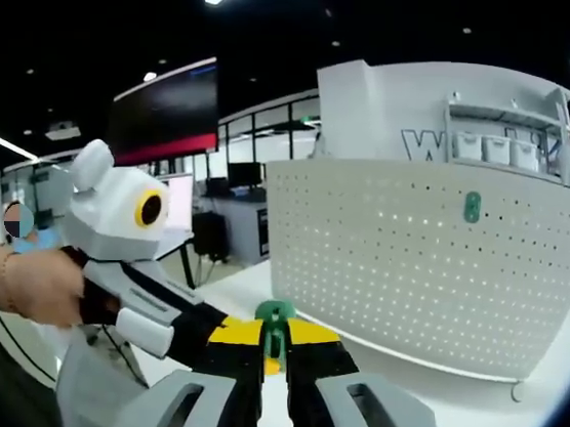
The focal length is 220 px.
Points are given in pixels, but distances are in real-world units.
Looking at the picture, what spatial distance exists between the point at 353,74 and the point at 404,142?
110.3cm

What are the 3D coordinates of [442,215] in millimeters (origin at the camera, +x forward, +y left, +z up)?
(262, -235, -1)

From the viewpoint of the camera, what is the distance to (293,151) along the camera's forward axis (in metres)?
4.05

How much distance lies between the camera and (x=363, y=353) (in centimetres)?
35.7

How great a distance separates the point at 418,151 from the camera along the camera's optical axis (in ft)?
7.26

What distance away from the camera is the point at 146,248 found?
137 mm

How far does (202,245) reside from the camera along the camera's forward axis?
270.4 cm

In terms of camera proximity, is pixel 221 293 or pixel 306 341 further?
pixel 221 293

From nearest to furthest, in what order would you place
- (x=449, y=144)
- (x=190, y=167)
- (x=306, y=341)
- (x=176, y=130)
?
(x=306, y=341) < (x=176, y=130) < (x=449, y=144) < (x=190, y=167)

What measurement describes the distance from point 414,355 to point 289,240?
0.38 meters

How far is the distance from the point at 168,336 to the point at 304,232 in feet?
1.26

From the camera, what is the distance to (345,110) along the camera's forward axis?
2.51 m

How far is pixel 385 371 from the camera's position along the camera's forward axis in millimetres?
299

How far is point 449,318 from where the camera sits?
0.849ft

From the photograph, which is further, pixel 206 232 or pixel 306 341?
pixel 206 232

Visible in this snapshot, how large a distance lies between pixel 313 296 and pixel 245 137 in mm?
4944

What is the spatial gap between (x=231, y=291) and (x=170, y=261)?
7.614 ft

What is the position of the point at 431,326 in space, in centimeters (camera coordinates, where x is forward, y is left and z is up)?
(28.3, -26.3, -19.7)

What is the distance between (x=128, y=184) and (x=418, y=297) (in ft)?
1.35

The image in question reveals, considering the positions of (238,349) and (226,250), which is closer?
(238,349)

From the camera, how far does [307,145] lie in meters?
3.85

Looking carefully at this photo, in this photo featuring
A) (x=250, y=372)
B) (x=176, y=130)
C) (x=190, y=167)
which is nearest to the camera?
(x=250, y=372)

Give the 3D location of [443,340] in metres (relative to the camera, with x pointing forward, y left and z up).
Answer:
(0.264, -0.293, -0.227)
